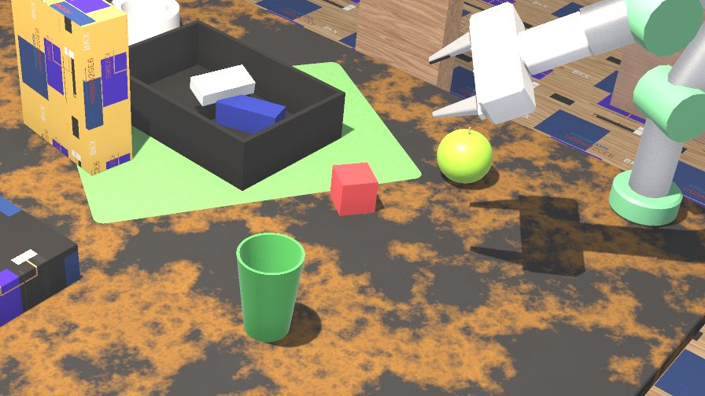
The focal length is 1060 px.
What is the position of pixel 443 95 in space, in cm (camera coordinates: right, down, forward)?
(14.2, -16.1, 166.1)

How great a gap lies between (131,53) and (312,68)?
0.30 meters

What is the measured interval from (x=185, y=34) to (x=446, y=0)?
55.07 inches

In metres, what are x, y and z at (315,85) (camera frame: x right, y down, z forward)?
(-0.053, -0.161, 1.510)

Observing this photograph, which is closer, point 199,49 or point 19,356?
point 19,356

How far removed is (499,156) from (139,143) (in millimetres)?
509

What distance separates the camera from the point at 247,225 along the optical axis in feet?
4.39

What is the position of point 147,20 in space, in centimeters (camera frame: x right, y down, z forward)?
(-32.4, -28.1, 167.6)

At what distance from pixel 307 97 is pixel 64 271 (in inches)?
18.97

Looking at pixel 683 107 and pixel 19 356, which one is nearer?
pixel 19 356

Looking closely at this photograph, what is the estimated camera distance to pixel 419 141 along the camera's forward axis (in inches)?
60.69

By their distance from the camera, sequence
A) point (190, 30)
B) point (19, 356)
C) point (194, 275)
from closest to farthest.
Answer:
point (19, 356) → point (194, 275) → point (190, 30)

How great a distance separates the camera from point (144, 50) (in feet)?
5.13

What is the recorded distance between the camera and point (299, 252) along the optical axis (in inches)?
44.92

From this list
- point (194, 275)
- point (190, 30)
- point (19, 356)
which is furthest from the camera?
point (190, 30)

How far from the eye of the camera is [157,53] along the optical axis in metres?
1.59

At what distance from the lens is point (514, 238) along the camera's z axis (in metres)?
1.36

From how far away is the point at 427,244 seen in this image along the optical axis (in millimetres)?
1337

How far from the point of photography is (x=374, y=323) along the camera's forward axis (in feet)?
3.96

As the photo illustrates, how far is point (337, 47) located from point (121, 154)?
0.49m

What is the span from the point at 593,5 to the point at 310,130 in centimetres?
47.5

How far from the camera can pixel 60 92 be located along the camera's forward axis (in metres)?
1.37
